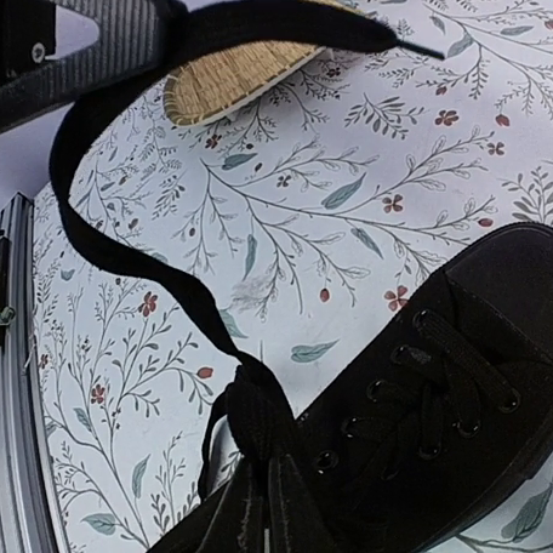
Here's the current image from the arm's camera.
Prompt: To open up the sideways distance to the shoe near (448,412), should the arm shift left or right as seen by the wrist camera?
Response: left

Prompt: Hit the shoe near (448,412) sideways toward the farthest side edge of the frame. Which way is that, right or left?
Response: left

